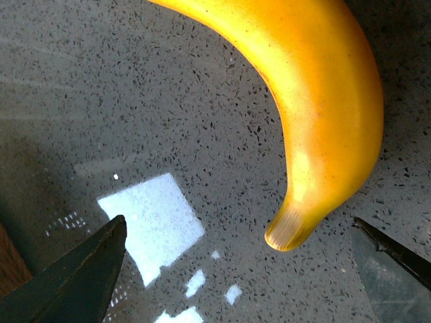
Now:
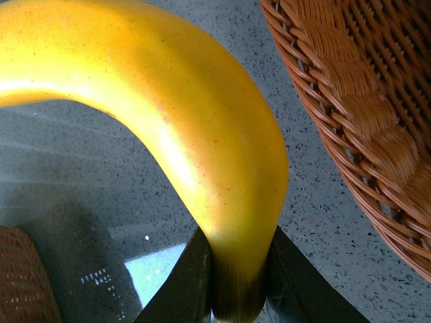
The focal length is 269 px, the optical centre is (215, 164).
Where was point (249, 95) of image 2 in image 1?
moved
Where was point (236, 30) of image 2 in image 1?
out of view
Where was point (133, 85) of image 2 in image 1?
moved
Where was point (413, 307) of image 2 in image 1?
out of view
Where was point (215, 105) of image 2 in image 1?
moved
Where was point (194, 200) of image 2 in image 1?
moved
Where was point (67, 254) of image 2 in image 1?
[22, 201]
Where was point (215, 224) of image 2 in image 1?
moved
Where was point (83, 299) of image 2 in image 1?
[50, 251]
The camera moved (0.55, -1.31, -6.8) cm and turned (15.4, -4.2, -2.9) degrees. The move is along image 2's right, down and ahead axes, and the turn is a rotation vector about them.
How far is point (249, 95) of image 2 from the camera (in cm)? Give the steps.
In image 1: it moved, so can't triangulate
Estimated depth ≈ 6.9 cm
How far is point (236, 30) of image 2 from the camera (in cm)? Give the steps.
In image 1: out of view, so can't triangulate
Estimated depth ≈ 24.4 cm
